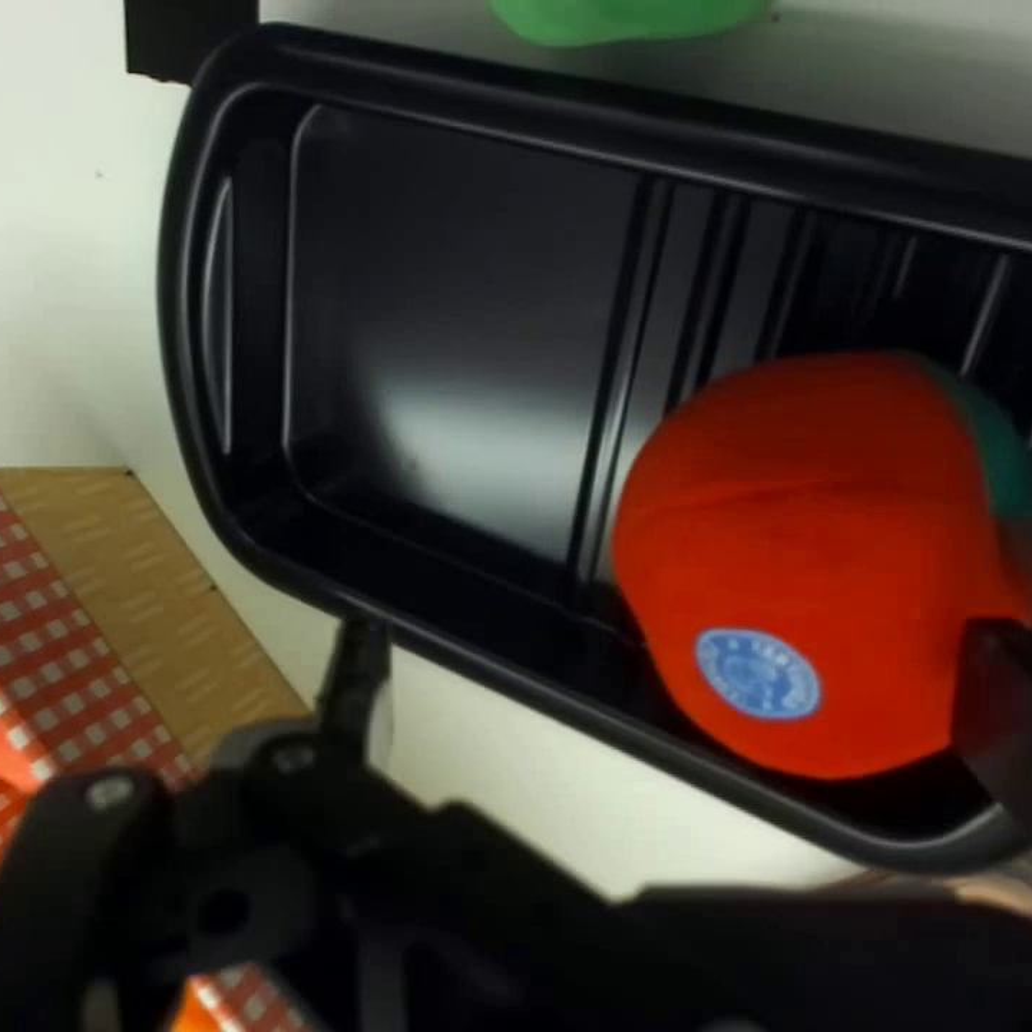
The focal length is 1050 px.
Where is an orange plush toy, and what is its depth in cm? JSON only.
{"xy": [809, 539], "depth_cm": 16.5}
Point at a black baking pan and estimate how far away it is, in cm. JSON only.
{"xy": [490, 248], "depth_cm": 26.5}
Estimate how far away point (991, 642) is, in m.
0.148
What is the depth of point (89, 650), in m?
0.313
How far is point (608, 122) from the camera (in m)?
0.208
